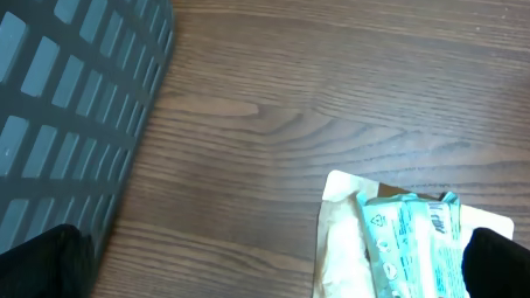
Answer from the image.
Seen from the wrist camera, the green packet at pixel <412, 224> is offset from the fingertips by 4in right.
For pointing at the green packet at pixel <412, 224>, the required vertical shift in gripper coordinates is down.
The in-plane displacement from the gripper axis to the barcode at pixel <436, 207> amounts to 5in right and 5in down.
